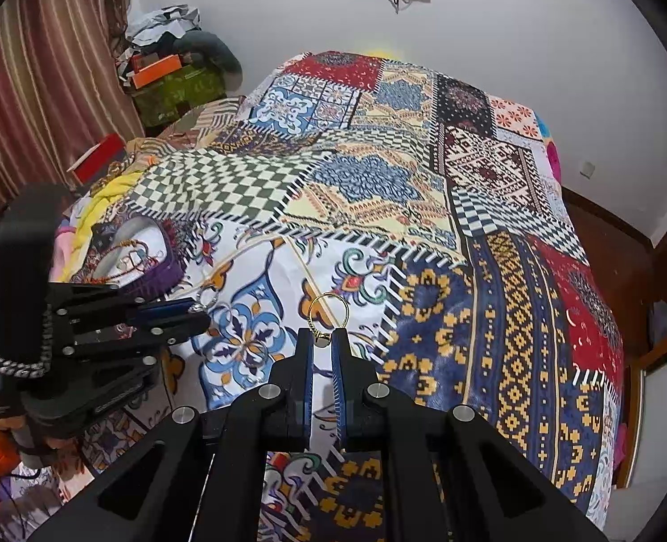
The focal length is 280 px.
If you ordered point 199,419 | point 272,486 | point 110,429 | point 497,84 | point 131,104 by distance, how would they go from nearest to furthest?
point 199,419 < point 272,486 < point 110,429 < point 497,84 < point 131,104

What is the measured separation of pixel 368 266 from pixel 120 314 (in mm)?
189

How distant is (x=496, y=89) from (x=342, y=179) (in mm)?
1302

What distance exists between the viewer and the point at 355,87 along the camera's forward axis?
0.544 m

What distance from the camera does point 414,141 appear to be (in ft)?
1.428

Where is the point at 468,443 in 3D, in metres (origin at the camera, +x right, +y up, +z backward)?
(0.035, -0.044, -0.054)

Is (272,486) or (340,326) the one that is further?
(340,326)

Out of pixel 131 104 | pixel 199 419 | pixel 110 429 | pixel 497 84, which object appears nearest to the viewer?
pixel 199 419

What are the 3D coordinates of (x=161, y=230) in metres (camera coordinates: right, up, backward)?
(-0.168, 0.040, -0.231)

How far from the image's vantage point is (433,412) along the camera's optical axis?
0.235 feet

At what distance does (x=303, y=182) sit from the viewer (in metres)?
0.275

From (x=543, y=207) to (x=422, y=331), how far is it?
1.252 feet

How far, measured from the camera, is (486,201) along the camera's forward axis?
338 millimetres

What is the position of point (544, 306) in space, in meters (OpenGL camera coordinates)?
(0.159, -0.027, -0.162)

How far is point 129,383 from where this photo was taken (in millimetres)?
104

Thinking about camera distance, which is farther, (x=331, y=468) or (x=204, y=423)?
(x=331, y=468)

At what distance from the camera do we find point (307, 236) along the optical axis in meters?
0.228

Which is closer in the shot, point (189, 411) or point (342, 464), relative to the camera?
point (189, 411)

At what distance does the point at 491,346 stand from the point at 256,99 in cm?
65.7

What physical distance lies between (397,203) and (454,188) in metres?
0.171

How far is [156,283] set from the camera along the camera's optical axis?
0.710 ft

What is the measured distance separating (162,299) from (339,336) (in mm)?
201

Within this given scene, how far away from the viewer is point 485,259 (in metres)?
0.216
